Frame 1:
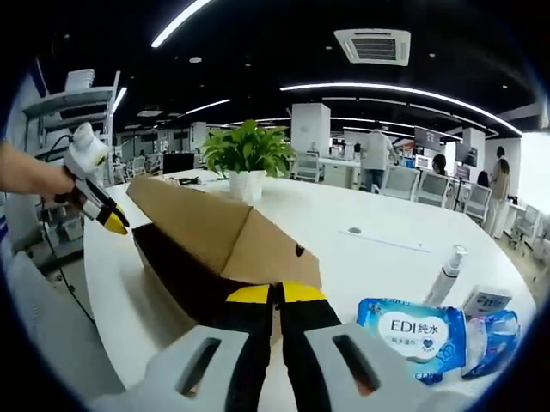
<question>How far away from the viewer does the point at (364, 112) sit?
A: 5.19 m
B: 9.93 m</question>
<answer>A</answer>
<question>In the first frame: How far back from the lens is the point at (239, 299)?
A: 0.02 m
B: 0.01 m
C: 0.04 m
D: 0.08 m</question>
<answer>D</answer>
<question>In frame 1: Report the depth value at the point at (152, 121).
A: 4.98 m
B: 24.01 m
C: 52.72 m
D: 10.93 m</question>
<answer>A</answer>
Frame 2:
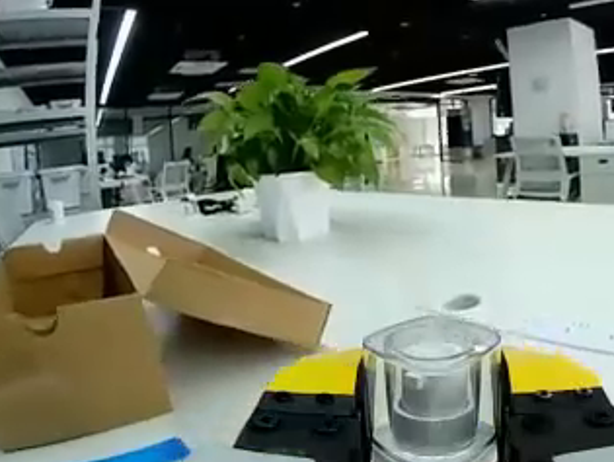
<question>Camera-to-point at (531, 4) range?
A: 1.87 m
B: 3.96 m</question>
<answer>B</answer>
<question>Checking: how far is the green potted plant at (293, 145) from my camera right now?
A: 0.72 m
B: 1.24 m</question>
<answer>A</answer>
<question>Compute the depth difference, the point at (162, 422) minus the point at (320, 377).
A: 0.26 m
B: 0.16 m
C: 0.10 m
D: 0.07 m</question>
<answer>B</answer>
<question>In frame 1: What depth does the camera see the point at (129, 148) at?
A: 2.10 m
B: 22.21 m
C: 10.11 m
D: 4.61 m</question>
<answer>D</answer>
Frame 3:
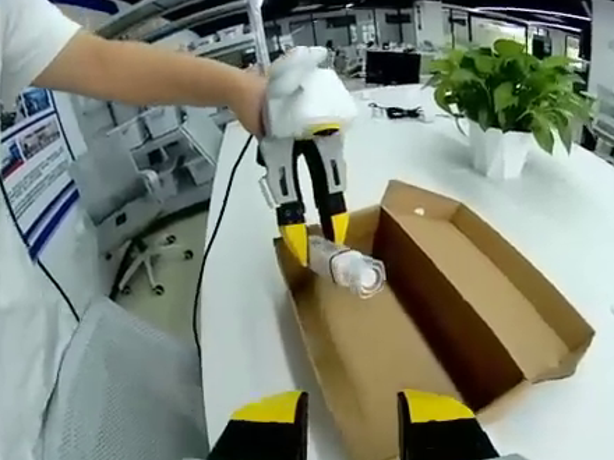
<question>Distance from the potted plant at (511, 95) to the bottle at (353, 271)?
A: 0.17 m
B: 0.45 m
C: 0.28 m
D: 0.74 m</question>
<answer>B</answer>
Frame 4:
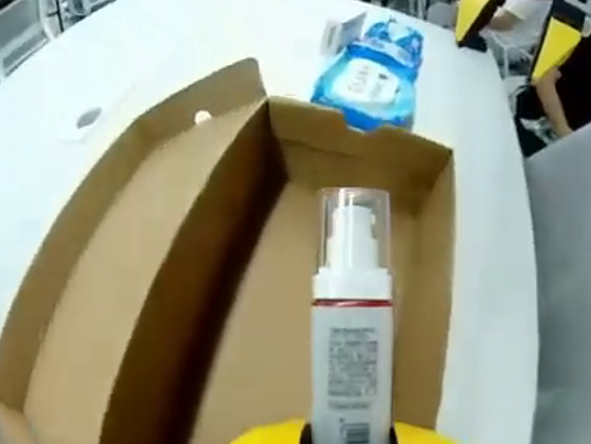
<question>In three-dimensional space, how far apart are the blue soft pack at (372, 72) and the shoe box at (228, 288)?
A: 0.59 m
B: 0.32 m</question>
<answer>B</answer>
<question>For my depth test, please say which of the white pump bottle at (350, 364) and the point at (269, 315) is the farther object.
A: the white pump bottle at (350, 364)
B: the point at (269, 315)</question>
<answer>B</answer>
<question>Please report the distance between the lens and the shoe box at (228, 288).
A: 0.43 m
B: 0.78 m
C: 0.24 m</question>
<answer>C</answer>
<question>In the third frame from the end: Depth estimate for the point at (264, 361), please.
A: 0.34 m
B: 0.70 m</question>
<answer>A</answer>
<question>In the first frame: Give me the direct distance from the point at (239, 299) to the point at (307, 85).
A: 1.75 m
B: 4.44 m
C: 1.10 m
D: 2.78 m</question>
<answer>B</answer>
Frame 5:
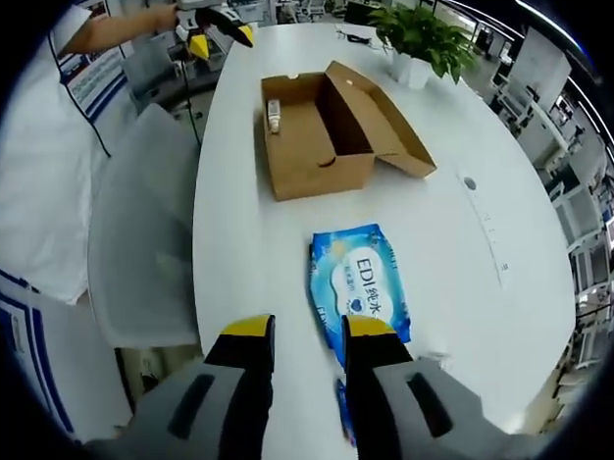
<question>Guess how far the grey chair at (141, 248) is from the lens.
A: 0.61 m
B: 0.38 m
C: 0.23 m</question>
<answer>C</answer>
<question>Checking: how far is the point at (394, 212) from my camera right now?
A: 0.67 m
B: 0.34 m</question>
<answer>B</answer>
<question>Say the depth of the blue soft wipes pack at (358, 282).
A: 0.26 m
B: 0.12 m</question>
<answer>A</answer>
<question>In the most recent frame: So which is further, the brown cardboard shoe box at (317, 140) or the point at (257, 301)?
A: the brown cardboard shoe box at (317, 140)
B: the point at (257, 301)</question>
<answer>A</answer>
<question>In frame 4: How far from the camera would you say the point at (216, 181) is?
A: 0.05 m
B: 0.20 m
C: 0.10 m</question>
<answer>B</answer>
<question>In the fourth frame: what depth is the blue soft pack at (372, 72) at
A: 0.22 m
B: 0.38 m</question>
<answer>B</answer>
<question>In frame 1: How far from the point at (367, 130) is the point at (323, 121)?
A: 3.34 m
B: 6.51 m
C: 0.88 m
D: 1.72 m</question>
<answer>D</answer>
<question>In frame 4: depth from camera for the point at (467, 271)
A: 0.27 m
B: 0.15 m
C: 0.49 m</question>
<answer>A</answer>
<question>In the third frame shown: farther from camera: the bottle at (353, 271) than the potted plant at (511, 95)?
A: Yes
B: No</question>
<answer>B</answer>
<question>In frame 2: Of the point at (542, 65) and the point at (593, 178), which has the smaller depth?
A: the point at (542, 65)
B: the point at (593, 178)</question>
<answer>B</answer>
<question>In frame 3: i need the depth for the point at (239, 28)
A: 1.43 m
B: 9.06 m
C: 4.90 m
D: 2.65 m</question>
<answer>D</answer>
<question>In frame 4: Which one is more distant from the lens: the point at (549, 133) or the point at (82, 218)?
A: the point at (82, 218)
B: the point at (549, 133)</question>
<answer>B</answer>
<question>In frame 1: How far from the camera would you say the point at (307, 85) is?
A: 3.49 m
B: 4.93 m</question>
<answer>A</answer>
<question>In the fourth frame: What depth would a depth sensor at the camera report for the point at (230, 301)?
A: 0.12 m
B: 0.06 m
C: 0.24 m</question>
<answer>C</answer>
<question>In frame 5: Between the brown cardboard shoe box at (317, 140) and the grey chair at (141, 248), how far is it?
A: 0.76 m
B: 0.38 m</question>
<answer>B</answer>
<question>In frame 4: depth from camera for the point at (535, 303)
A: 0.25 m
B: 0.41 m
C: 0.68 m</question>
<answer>A</answer>
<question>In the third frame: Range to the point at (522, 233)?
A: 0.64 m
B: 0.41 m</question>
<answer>B</answer>
